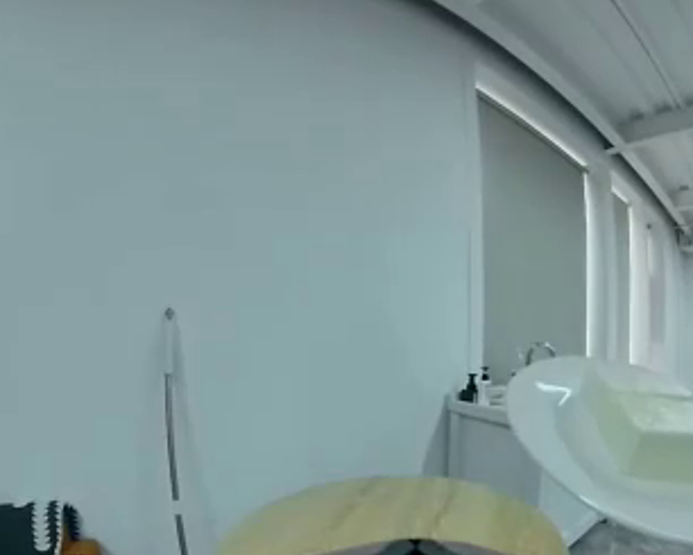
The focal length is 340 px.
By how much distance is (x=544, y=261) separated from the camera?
6.608ft

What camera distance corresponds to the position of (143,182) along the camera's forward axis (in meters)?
0.974

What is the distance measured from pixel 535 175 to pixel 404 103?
1.190 meters

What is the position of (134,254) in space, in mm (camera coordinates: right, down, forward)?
(-583, -86, 931)

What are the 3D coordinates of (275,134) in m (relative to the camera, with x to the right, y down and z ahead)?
(-0.241, -0.478, 1.178)

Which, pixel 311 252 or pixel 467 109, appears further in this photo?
pixel 467 109

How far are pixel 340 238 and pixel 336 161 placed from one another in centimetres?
28.4

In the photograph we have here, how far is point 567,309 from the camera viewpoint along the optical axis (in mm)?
2111

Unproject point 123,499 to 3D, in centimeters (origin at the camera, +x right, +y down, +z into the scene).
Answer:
(-66.0, 56.1, 76.7)

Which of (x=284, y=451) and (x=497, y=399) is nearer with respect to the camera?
(x=284, y=451)

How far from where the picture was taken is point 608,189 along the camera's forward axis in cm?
249.7

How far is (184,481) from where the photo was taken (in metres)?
0.847

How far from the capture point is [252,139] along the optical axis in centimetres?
113.9

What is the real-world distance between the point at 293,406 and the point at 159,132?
3.044ft

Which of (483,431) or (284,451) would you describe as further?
(483,431)

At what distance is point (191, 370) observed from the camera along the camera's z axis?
93.3 cm

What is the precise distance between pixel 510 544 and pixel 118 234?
1162 millimetres

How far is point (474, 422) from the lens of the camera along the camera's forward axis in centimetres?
116.6

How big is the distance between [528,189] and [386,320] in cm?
148.0

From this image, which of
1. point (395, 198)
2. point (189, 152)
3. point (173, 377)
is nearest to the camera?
point (173, 377)

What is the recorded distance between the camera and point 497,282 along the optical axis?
172.1 centimetres

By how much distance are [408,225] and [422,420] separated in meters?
0.779

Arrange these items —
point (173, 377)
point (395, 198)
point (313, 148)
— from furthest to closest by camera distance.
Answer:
point (395, 198) > point (313, 148) > point (173, 377)
